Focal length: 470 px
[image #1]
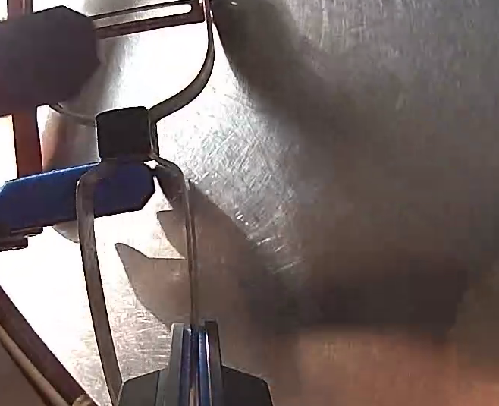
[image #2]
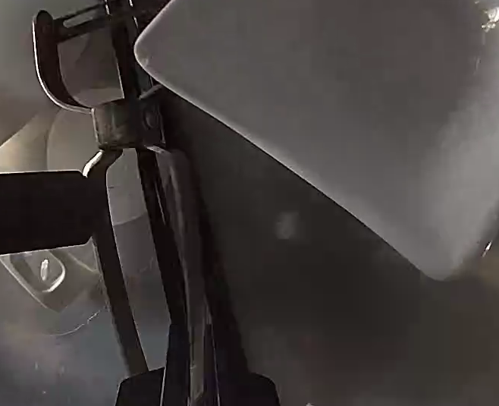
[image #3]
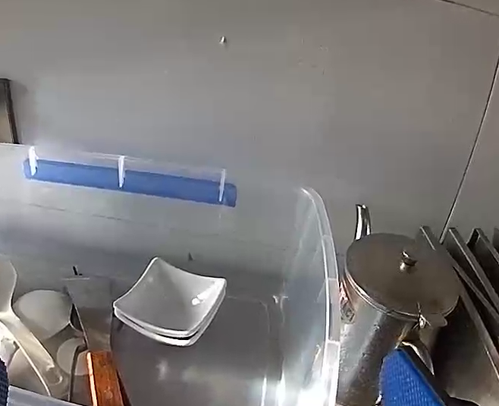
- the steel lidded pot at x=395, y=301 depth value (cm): 31
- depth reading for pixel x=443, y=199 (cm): 47
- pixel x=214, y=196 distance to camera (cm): 49
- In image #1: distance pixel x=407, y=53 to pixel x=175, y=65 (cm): 8
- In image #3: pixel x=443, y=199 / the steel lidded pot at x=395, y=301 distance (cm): 20
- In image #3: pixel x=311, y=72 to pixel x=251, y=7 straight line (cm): 8
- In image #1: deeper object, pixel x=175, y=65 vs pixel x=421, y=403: pixel x=175, y=65
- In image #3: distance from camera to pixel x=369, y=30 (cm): 39
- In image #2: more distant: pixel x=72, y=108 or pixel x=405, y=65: pixel x=72, y=108
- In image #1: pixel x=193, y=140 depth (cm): 16
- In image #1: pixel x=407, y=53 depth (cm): 11
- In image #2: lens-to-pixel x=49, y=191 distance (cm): 11
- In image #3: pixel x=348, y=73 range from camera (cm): 42
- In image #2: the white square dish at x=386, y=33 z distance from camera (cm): 11
